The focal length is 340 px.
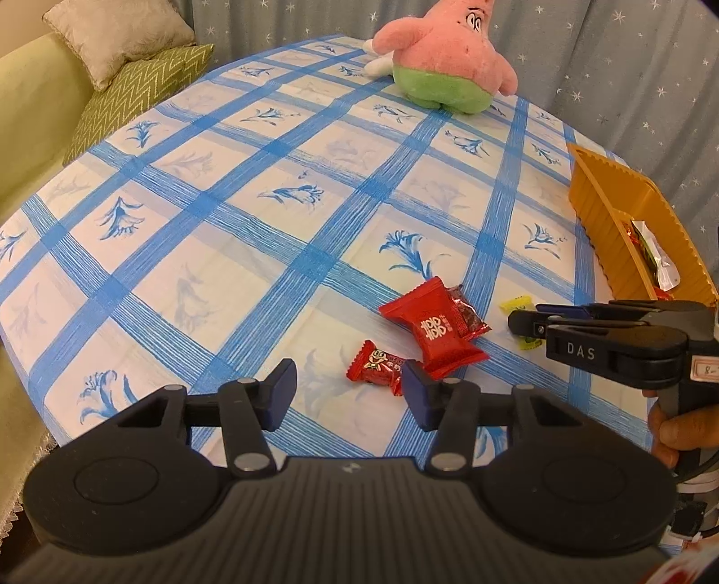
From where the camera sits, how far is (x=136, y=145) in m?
0.314

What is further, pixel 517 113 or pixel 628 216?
pixel 517 113

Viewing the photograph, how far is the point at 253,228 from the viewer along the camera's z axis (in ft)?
0.867

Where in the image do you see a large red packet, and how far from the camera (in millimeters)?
(434, 333), 200 millimeters

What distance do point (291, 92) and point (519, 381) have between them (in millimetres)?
451

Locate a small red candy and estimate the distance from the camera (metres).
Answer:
(376, 367), 0.195 metres

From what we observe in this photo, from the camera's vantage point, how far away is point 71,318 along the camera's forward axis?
7.48 inches

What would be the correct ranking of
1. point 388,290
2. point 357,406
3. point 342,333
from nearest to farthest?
point 357,406 < point 342,333 < point 388,290

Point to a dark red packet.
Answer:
[468, 312]

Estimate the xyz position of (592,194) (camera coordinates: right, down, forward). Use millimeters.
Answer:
(278, -103, 302)

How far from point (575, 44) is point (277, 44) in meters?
0.814

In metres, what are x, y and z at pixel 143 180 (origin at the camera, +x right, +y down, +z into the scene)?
(-0.210, -0.106, 0.282)

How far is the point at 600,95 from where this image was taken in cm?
53.8

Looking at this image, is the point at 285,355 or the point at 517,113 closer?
the point at 285,355

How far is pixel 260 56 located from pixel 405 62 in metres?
0.292

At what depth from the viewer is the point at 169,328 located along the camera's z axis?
0.204 m

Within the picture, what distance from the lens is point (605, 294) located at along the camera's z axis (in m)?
0.286

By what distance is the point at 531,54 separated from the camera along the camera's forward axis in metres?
0.510

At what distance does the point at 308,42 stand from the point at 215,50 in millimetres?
554

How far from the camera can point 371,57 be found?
572 millimetres
